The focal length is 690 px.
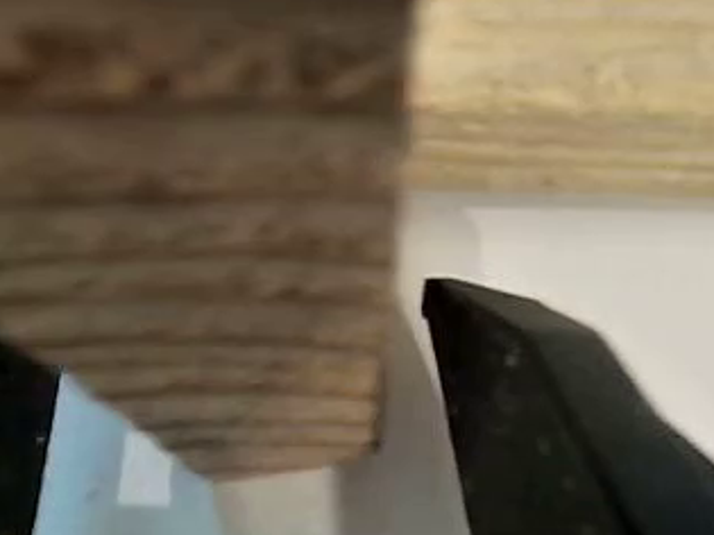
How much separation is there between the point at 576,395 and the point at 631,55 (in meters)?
0.059

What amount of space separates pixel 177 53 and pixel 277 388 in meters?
0.044

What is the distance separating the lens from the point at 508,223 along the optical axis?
0.117 metres

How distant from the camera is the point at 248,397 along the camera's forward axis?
0.074 metres

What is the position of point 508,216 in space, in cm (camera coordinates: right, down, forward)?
(2.5, -0.8, 11.7)

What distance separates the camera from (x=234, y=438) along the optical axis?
0.087 metres

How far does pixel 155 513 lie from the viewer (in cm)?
9.3

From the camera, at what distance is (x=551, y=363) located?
72 mm

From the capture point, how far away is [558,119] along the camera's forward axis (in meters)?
0.103

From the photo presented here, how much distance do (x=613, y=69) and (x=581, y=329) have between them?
45 mm

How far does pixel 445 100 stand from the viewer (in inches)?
3.93

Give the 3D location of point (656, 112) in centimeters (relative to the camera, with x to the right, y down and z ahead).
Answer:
(4.1, -2.2, 10.2)

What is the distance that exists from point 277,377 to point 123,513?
0.135 feet

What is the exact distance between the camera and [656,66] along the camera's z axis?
4.09 inches

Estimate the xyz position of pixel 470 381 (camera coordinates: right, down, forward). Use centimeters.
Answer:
(1.4, 1.4, 8.9)

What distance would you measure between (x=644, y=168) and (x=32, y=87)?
9.8 cm

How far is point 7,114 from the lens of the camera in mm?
36
